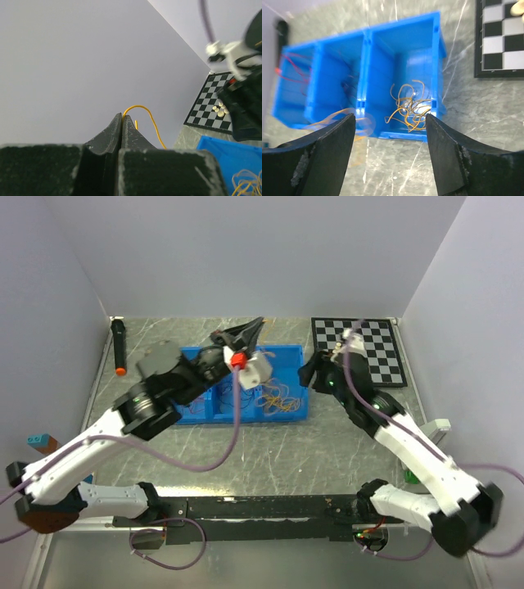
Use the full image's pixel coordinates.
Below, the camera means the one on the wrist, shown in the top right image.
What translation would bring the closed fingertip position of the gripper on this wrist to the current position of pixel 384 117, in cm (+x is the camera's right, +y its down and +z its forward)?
(-2.1, 2.8, 23.0)

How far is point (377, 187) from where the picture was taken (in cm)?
39.1

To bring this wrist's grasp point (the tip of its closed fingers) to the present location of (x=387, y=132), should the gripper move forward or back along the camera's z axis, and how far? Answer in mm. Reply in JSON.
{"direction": "forward", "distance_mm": 197}

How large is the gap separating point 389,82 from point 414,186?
0.250 m

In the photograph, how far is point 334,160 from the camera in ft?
0.323

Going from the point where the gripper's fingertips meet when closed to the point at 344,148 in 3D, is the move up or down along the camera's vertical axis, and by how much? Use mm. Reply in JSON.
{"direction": "down", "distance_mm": 18}

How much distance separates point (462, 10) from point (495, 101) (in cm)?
23.0

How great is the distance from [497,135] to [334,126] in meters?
0.317

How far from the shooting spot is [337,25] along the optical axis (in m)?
0.566

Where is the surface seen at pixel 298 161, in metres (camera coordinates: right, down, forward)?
(-0.039, 0.025, 0.063)

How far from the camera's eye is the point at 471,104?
338mm

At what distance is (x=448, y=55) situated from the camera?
37.8cm

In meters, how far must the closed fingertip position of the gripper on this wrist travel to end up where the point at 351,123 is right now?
0.035

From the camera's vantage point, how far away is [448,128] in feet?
0.351

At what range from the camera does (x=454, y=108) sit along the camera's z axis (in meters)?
0.351

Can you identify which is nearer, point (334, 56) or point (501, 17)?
point (501, 17)

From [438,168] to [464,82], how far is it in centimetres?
28.9

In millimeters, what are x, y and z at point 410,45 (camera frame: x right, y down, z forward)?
(34, -125, 391)

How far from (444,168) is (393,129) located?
301 millimetres

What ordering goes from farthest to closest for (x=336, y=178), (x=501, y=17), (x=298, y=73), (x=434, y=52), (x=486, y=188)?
1. (x=298, y=73)
2. (x=501, y=17)
3. (x=434, y=52)
4. (x=336, y=178)
5. (x=486, y=188)

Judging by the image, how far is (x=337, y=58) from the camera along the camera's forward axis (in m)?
0.452

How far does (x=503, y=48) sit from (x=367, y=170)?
0.416 metres

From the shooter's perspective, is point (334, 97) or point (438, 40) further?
point (334, 97)

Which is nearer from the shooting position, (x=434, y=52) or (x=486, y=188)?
(x=486, y=188)

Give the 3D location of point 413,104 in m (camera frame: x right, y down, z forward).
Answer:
(0.041, 0.018, 0.389)

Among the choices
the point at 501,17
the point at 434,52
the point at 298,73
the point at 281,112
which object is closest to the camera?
the point at 434,52

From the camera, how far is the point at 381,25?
13.26 inches
